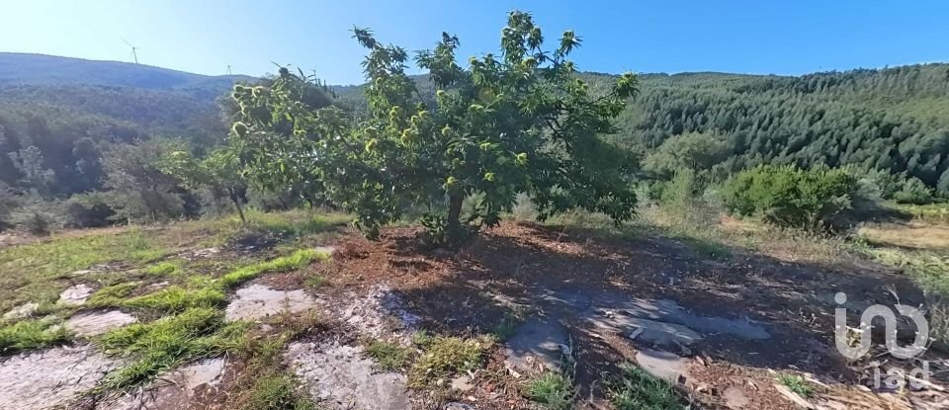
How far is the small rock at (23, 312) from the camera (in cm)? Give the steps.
Edges: (2, 315), (39, 306)
True size ≈ 33.5 cm
Size in the image = √((39 − 2)² + (315 − 306)²) = 38 px
Focal length ≈ 380 px
Distance from the camera = focal length × true size ÷ size in the image = 380 × 33.5 ÷ 38 = 335.0 cm
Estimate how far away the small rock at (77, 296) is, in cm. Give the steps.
Edges: (59, 295), (92, 293)
True size ≈ 33.2 cm
Size in the image = √((92 − 59)² + (295 − 293)²) = 33 px
Distance from the camera = focal length × true size ÷ size in the image = 380 × 33.2 ÷ 33 = 382.3 cm
